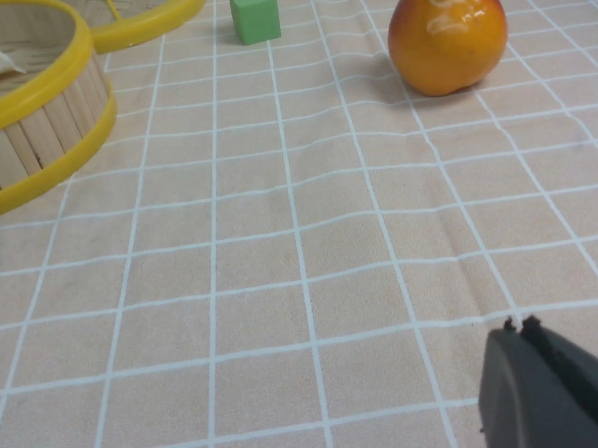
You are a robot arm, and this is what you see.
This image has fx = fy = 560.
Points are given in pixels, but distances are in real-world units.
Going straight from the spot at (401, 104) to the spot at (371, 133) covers 4.2 cm.
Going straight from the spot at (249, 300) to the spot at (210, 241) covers 5.3 cm.
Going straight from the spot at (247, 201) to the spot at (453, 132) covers 14.4 cm.
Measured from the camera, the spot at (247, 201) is 34.4 cm away.
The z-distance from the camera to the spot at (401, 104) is 40.6 cm.
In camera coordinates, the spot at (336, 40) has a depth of 49.2 cm.
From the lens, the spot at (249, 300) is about 28.6 cm away.
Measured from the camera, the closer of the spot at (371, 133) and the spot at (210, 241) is the spot at (210, 241).
